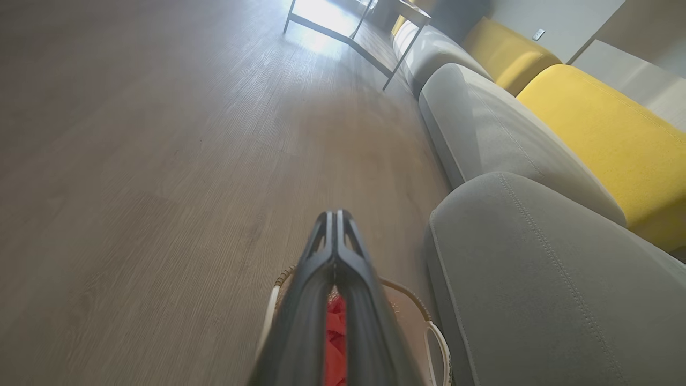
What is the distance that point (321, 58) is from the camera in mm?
1626

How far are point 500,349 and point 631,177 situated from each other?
4.079 feet

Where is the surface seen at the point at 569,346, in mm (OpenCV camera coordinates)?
(351, 251, 382)

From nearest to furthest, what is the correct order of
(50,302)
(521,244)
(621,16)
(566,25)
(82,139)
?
(50,302) < (521,244) < (82,139) < (621,16) < (566,25)

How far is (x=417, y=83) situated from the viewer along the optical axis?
187.8cm

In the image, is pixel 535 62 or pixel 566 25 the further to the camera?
pixel 566 25

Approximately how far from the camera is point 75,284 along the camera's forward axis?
410mm

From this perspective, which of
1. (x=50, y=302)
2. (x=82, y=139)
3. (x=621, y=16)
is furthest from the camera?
(x=621, y=16)

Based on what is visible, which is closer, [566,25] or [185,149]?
[185,149]

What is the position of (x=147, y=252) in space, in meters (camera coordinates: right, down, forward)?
(-0.372, 0.132, 0.494)

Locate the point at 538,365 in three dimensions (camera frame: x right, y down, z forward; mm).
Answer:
(314, 290, 397)

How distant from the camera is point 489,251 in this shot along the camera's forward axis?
1.806 feet

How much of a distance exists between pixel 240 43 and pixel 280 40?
0.328 m

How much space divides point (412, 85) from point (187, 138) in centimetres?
163.1

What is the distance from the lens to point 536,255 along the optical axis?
475 mm

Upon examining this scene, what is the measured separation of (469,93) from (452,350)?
1149 mm

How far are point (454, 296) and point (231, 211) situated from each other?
557 millimetres

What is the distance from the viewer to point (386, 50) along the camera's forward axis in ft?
8.087

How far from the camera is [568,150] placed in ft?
3.527

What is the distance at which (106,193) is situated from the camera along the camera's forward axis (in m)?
0.538

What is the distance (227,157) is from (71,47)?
2.089 ft

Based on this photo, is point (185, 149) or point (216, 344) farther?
point (185, 149)

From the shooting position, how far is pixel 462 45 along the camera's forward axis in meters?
2.647
